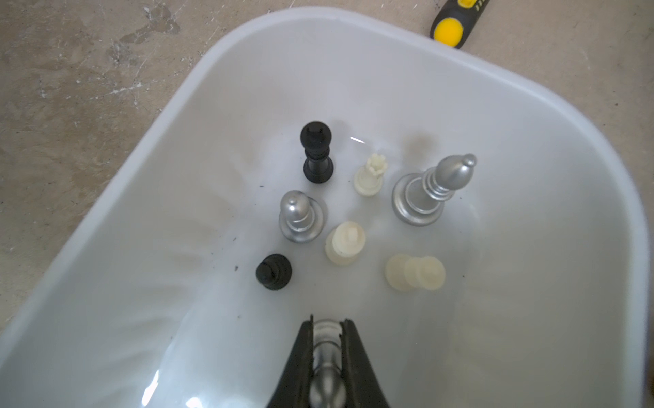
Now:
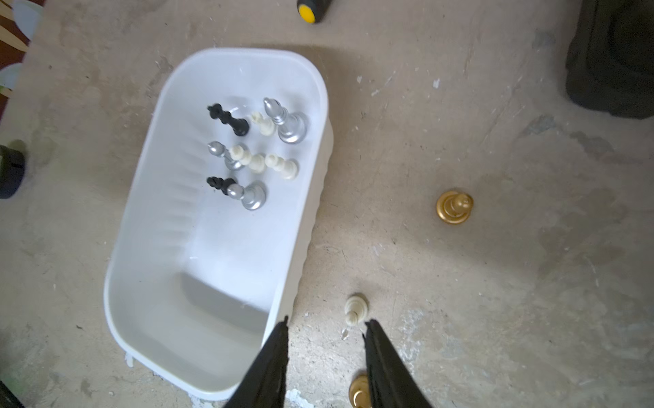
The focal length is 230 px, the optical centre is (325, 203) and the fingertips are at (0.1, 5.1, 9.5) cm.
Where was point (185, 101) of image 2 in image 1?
[236, 92]
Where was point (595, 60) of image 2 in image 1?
out of view
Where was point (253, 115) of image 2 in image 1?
[373, 162]
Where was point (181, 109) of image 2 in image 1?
[221, 103]
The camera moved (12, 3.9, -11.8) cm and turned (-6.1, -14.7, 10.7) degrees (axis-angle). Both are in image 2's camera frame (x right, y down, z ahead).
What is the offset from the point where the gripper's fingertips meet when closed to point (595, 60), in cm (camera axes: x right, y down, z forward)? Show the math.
Same point in image 1: out of view, so can't triangulate
Depth by eye ≈ 14.3 cm
Right of the camera ≈ 16.9 cm
Down from the camera ≈ -8.4 cm
From the fingertips = (right, down, depth) - fingertips = (16.9, -8.4, 14.3) - (0.1, 5.1, 9.5) = (16.8, -13.5, 4.8) cm
Is that point where the fingertips would close? no
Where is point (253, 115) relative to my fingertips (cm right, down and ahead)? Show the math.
Same point in image 1: (373, 162)
Lens distortion: small
Corrected for the turn = (373, 162) rotated by (6.1, 14.7, -10.7) degrees = (429, 116)
Shift in x = 429 - 253 = 176 px
Pixels from centre = 429 - 325 = 104 px
Depth = (focal length * move right - pixels from centre * move ahead) / shift = (230 * 12 - 104 * (-11.8)) / 176 = (2760 - (-1227.2)) / 176 = 3987.2 / 176 = 22.7 cm
Right of the camera ≈ -7.1 cm
Down from the camera ≈ -8.1 cm
From the fingertips = (right, down, depth) - fingertips = (-7.1, -8.1, 22.7) - (0.1, 5.1, 9.5) = (-7.2, -13.2, 13.2) cm
Is that point where the fingertips would close? no
